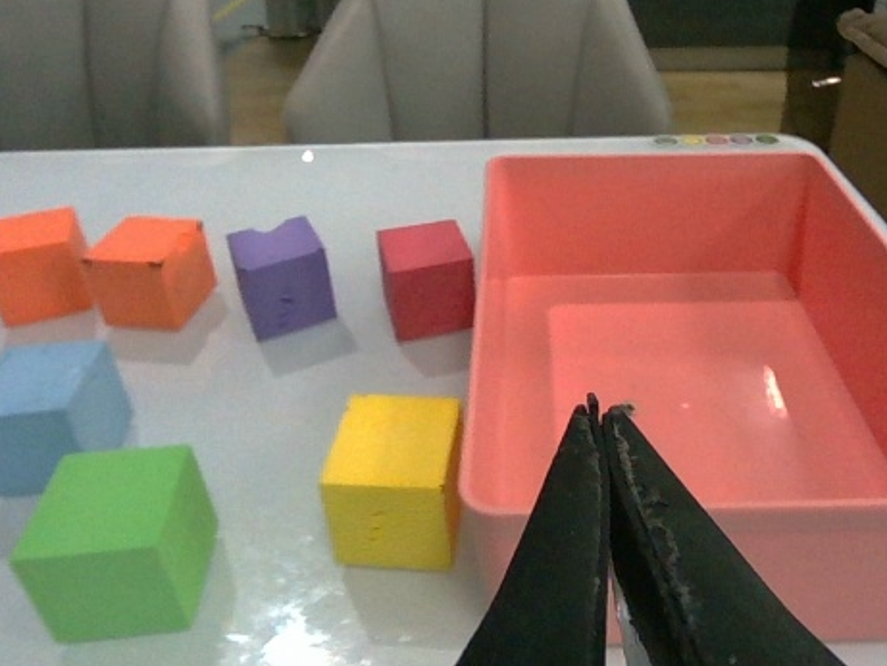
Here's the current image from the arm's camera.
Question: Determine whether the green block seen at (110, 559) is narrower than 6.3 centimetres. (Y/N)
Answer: N.

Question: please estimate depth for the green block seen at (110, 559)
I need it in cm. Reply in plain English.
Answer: The estimated depth of the green block seen at (110, 559) from the camera is 33.3 centimetres.

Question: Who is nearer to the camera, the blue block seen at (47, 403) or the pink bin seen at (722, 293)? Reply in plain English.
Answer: Looking at the blue block seen at (47, 403) and the pink bin seen at (722, 293), the camera sits closer to the blue block.

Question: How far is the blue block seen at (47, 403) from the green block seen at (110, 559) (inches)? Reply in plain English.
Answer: A string stretched from the blue block seen at (47, 403) to the green block seen at (110, 559) would measure 4.6 inches.

